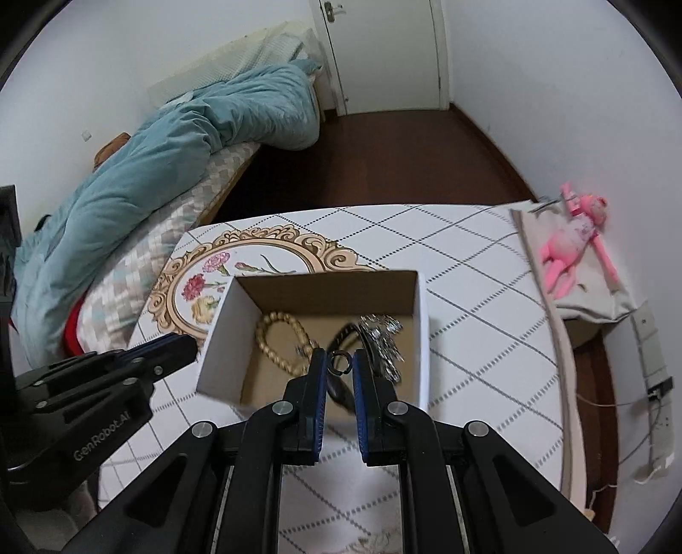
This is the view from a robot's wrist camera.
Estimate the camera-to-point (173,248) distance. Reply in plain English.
From the lens, point (173,248) is about 454 millimetres away.
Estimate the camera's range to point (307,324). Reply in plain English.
The z-distance from the camera to point (307,324) is 274 millimetres.
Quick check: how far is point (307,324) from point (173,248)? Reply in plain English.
Taking depth into account, point (307,324) and point (173,248) are 370 millimetres apart.
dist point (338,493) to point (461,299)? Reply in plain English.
A straight line from point (338,493) to point (461,299) would be 222 millimetres long.
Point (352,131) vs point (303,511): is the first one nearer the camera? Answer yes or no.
No.
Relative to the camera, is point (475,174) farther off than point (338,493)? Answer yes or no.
Yes.
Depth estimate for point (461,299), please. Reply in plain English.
The camera is separated from point (461,299) by 256 millimetres.
